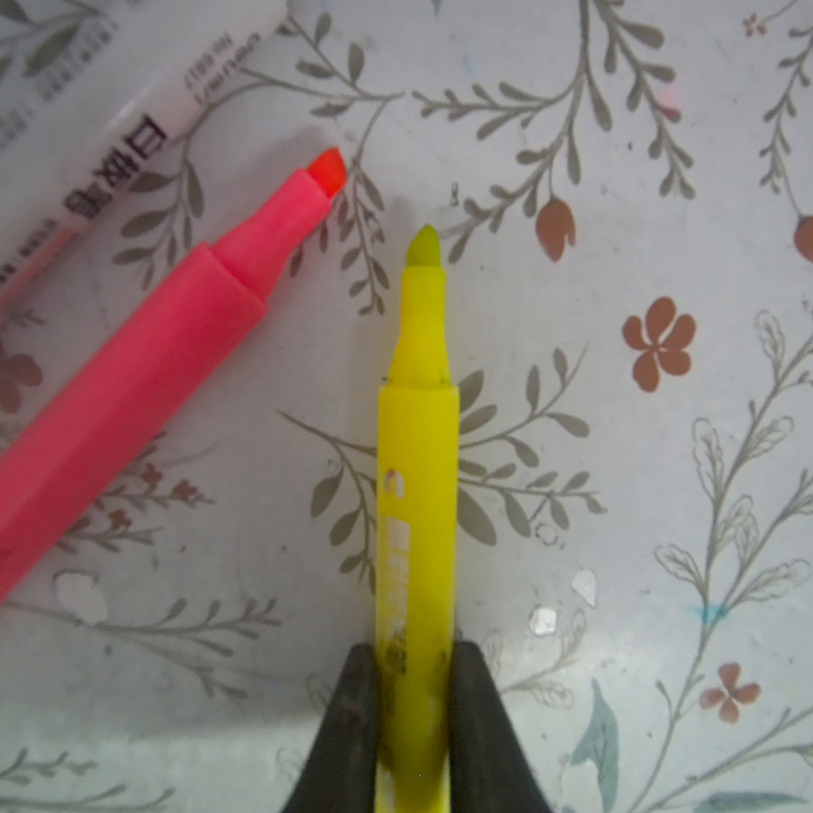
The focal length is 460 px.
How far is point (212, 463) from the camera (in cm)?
8.9
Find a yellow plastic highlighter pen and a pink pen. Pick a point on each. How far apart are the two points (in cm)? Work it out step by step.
Yellow plastic highlighter pen: pixel (418, 395), depth ≈ 7.8 cm
Pink pen: pixel (103, 418), depth ≈ 7.6 cm
Gap across the image ≈ 5.1 cm
Depth gap = 7.8 - 7.6 = 0.2 cm
Distance = sqrt(gap across the image^2 + depth gap^2) = sqrt(5.1^2 + 0.2^2) = 5.1 cm
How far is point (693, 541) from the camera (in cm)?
10.2
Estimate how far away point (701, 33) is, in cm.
8.8
